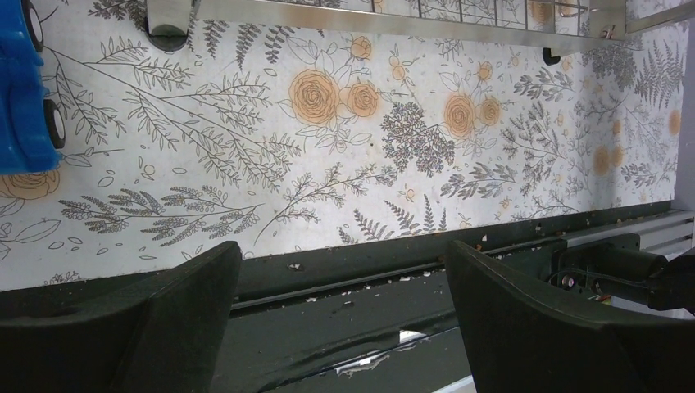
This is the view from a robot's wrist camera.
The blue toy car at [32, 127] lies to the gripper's left.
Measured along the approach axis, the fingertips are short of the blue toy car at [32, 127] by 4.7 cm.
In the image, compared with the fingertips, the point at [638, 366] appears lower.
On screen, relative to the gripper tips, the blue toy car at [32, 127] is higher.
